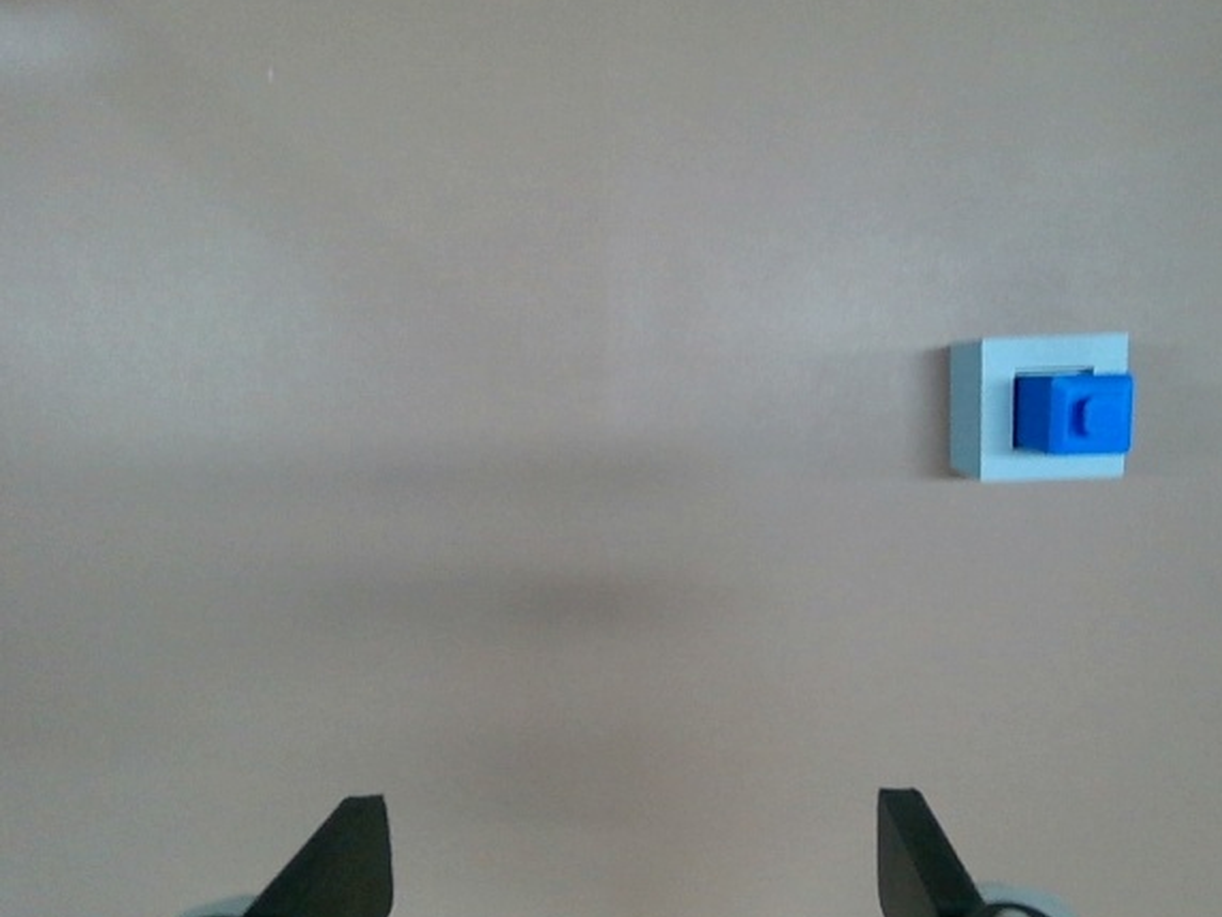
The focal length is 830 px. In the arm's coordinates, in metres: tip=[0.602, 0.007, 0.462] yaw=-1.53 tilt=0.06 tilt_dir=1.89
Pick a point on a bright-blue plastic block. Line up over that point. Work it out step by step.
Bright-blue plastic block: pixel (1071, 415)
Going straight down, the gripper lands at: (721, 482)
Offset right in the picture ≈ 0.204 m
Offset up in the picture ≈ 0.051 m
Picture right, in the arm's axes = (cos(yaw), sin(yaw)) = (cos(-1.53), sin(-1.53)) = (0.041, -0.999)
Picture up, in the arm's axes = (-sin(yaw), cos(yaw)) = (0.999, 0.041)
Move = offset right × picture right + offset up × picture up = 0.204 × (0.041, -0.999) + 0.051 × (0.999, 0.041) = (0.059, -0.202) m
New position = tip + move = (0.602, 0.007) + (0.059, -0.202) = (0.661, -0.195) m
Distance to move = √(0.059² + (-0.202)²) = 0.210 m
Lined up before moving (within 0.02 m)? 0.210 ≥ 0.02, so no
